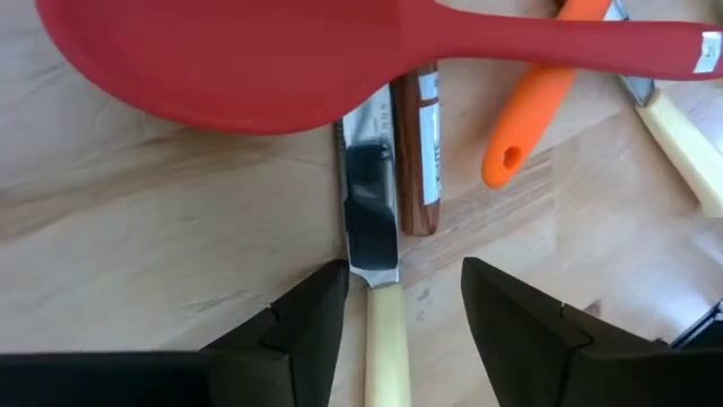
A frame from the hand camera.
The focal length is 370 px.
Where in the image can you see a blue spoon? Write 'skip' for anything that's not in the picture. skip
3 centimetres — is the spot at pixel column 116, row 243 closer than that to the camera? Nope.
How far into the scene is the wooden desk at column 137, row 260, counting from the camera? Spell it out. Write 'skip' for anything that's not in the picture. Seven centimetres.
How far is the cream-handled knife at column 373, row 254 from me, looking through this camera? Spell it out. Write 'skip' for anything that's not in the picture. Eight centimetres.
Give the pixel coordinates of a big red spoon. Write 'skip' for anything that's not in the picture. column 284, row 57
